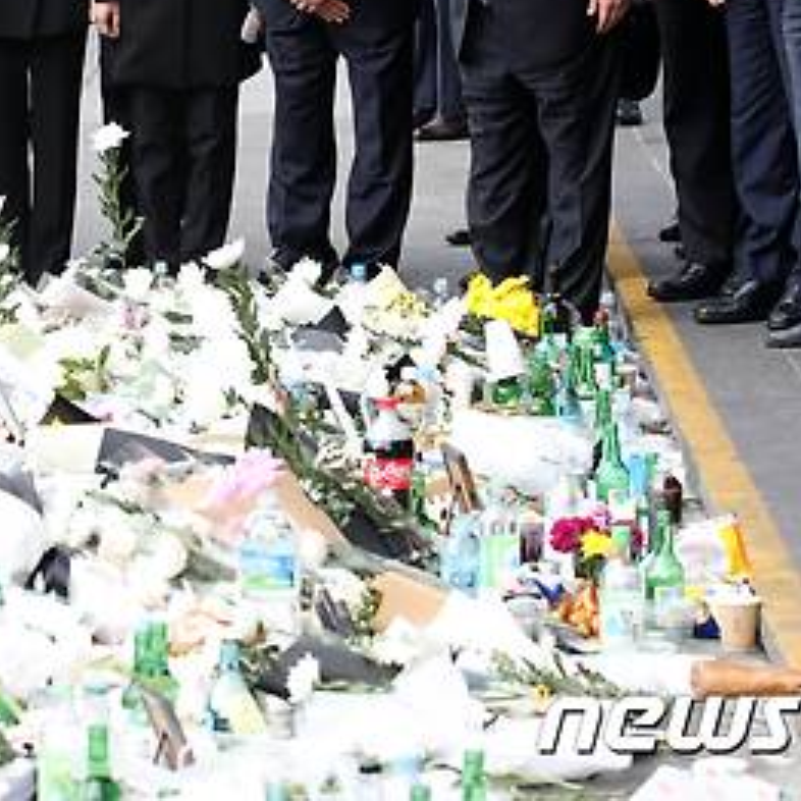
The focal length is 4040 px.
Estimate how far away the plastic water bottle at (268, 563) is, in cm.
785.4
